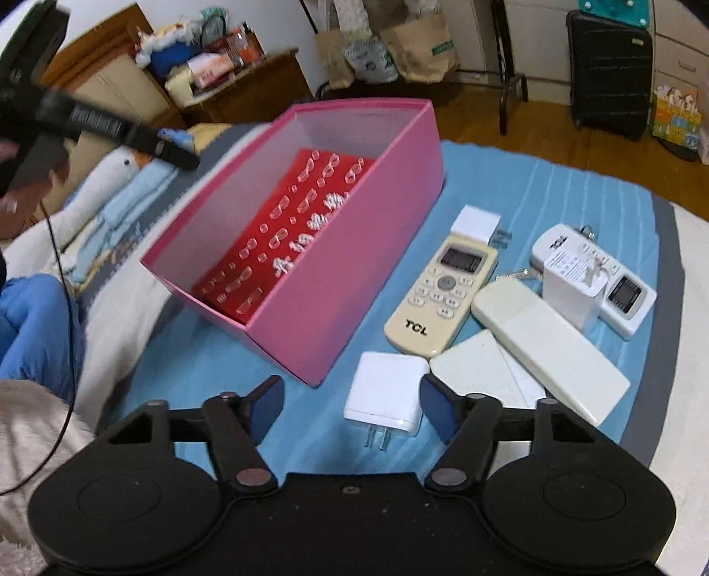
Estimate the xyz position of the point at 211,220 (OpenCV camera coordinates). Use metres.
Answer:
(-0.161, -0.105, 0.355)

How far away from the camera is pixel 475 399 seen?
9.2cm

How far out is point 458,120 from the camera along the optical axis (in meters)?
1.21

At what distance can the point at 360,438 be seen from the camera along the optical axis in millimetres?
239

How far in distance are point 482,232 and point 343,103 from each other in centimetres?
22.2

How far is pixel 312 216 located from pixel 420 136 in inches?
6.06

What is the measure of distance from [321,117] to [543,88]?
4.628 ft

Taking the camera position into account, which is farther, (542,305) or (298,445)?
(298,445)

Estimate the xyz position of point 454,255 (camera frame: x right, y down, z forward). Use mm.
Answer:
(95, -49, 284)

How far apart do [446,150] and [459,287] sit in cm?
24.3

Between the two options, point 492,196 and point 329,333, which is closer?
point 329,333

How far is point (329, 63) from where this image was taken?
1.33 m

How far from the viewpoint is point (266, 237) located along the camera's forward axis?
0.38 metres

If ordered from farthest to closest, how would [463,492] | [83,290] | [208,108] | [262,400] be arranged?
[208,108], [83,290], [262,400], [463,492]

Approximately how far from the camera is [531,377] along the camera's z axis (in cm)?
20.8

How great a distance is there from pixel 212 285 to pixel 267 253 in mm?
74

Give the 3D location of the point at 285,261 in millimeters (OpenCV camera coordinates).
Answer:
(-67, -51, 341)

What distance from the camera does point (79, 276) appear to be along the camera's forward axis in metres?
0.62

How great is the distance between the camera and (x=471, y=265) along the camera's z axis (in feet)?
0.89

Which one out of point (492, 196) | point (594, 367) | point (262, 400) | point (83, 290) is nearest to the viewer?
point (262, 400)

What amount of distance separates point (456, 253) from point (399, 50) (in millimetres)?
1316

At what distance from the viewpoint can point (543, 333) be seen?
0.689ft

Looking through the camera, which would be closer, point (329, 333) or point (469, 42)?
point (329, 333)
